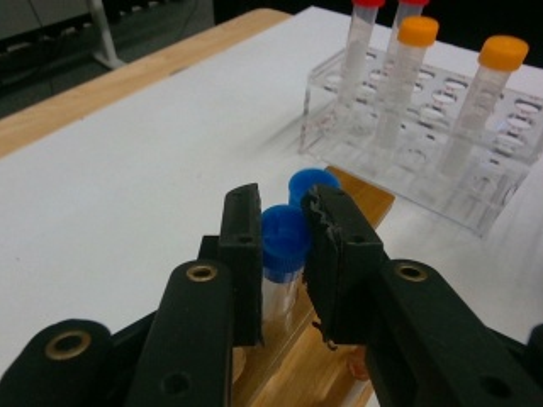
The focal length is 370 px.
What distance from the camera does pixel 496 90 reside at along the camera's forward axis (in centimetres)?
21.5

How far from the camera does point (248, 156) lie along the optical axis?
0.319 meters

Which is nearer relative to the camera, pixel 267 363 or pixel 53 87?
pixel 267 363

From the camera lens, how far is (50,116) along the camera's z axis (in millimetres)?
384

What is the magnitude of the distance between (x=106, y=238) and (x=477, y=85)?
253 mm

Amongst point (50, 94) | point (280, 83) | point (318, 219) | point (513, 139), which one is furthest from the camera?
point (50, 94)

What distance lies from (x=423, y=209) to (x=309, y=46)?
0.289 m

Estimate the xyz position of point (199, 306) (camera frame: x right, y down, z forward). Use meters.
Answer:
(-0.012, 0.017, 0.061)

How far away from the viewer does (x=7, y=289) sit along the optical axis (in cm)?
22.0

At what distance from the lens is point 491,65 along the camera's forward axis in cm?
20.4

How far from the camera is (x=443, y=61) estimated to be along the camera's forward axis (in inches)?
17.70

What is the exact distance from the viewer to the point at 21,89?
1528 millimetres

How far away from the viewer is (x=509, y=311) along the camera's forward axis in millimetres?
228

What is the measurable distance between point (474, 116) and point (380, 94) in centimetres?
6.2

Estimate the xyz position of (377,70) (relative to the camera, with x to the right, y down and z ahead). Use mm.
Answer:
(81, -102, 288)

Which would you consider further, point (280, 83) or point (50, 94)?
point (50, 94)

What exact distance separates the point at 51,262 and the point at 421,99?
0.275 m

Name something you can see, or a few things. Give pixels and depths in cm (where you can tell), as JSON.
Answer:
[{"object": "clear plastic rack", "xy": [501, 199]}, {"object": "blue cap", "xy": [285, 243], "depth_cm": 8.7}]
